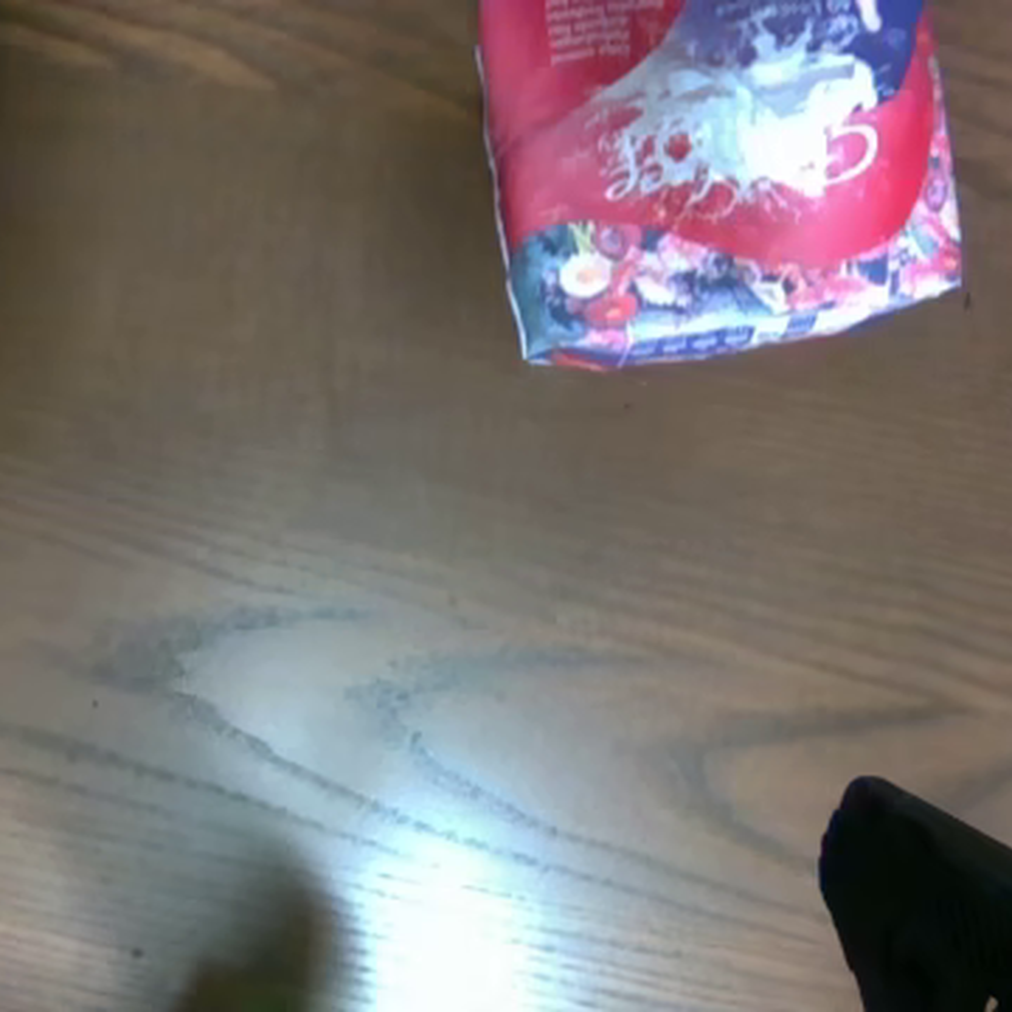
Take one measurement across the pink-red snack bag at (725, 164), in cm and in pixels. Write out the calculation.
True size ≈ 13.2 cm
Endpoints: (499, 189), (946, 140)
Size in pixels = sqrt((946 - 499)^2 + (189 - 140)^2) = 450 px
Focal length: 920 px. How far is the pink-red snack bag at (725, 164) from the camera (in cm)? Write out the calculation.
Distance = focal length * true size / size in pixels = 920 * 13.2 / 450 = 27.0 cm
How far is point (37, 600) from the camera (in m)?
0.35
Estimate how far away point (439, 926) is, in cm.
34.7
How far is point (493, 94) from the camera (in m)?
0.28
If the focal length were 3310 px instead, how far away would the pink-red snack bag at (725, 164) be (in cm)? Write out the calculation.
Distance = focal length * true size / size in pixels = 3310 * 13.2 / 450 = 97.1 cm
